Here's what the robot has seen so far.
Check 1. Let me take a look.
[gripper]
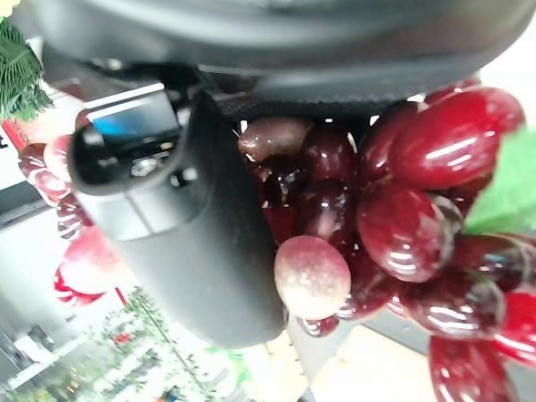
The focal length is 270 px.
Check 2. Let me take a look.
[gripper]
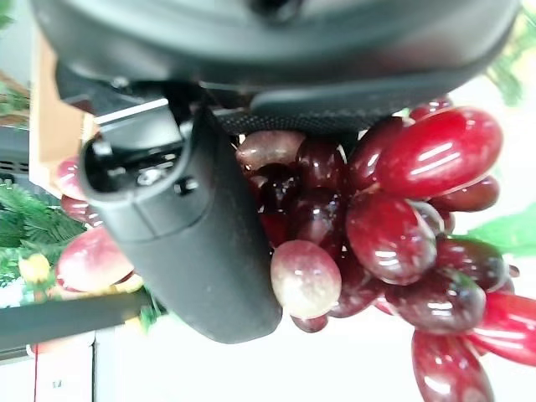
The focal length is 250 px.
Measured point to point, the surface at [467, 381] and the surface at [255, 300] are 7.3 centimeters apart.
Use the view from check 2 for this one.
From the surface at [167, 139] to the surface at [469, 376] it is 11.3 centimeters.
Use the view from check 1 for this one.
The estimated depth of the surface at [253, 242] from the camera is 7.2 centimeters.
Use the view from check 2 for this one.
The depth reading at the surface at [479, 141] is 6.6 centimeters.
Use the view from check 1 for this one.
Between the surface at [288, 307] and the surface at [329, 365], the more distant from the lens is the surface at [329, 365].
